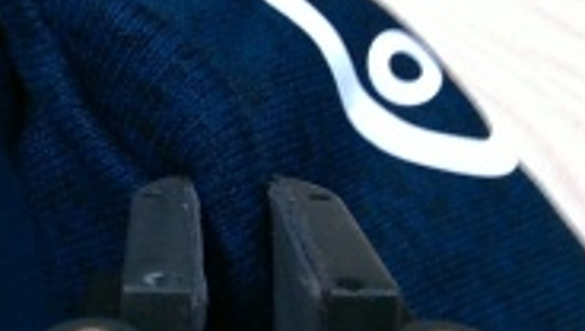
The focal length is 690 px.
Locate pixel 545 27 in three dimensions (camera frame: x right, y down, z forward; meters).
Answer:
(0.087, -0.049, 0.267)

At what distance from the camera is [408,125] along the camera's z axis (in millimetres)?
170

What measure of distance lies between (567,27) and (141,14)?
195mm

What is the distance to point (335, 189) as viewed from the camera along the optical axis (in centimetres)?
14.1

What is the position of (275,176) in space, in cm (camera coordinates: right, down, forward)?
(-0.3, 0.2, 11.5)

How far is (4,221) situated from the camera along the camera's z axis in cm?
16.7

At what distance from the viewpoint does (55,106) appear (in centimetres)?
10.9

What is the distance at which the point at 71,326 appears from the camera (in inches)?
2.67

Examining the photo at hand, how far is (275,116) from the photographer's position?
0.424ft

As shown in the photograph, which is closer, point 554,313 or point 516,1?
point 554,313

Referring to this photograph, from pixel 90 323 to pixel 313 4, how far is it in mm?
126

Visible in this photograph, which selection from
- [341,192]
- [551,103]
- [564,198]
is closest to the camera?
[341,192]

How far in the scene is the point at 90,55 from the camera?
113mm

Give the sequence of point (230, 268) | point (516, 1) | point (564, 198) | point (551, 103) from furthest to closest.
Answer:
1. point (516, 1)
2. point (551, 103)
3. point (564, 198)
4. point (230, 268)

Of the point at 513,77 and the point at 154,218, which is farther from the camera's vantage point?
the point at 513,77

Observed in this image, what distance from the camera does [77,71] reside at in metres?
0.11

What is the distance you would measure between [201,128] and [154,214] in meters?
0.02

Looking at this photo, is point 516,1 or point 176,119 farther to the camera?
point 516,1

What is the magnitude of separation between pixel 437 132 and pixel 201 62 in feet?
0.24

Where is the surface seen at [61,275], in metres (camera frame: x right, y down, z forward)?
(-0.038, 0.018, 0.108)

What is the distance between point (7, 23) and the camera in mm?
115

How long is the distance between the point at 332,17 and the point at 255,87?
0.05m
